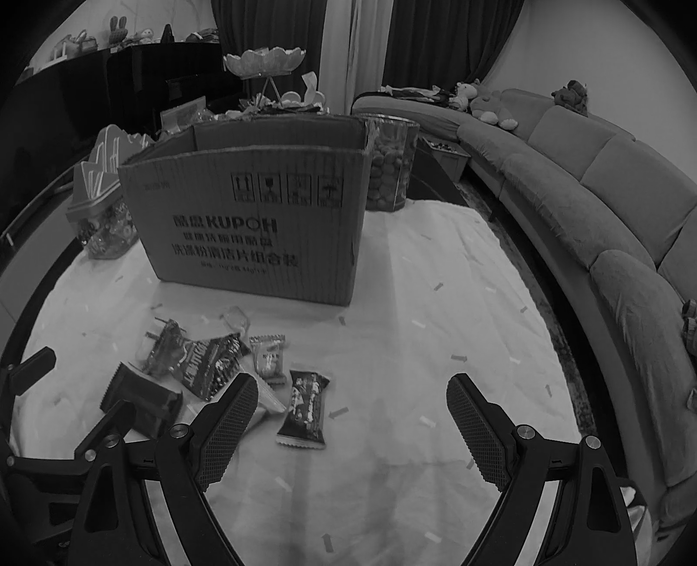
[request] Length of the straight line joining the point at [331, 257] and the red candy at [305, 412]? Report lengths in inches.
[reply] about 4.7 inches
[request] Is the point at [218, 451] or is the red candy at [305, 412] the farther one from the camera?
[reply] the red candy at [305, 412]
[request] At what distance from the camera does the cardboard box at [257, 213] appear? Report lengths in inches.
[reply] about 7.4 inches
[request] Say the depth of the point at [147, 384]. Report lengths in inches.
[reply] about 6.9 inches
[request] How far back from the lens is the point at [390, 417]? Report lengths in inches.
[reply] about 7.5 inches
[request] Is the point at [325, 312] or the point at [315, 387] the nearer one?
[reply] the point at [315, 387]
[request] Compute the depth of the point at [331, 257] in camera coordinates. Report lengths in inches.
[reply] about 8.4 inches
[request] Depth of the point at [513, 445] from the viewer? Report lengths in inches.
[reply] about 2.5 inches
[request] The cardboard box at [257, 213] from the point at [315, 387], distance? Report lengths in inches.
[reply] about 5.4 inches
